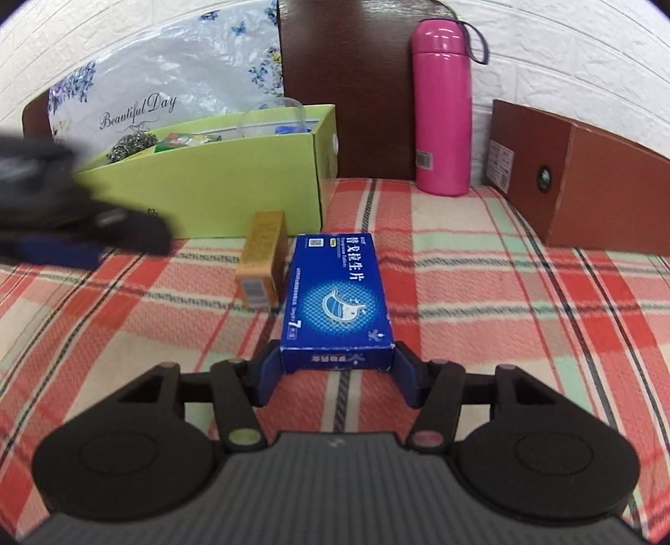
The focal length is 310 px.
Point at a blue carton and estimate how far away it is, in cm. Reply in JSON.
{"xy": [336, 318], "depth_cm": 14.6}
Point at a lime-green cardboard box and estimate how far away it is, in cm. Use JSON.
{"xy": [210, 190], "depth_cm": 24.1}
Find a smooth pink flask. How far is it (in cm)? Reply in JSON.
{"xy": [440, 42], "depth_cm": 23.7}
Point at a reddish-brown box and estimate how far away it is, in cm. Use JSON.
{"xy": [585, 186], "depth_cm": 19.1}
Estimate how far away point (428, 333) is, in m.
0.176
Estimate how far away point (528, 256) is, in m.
0.223
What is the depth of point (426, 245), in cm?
24.4
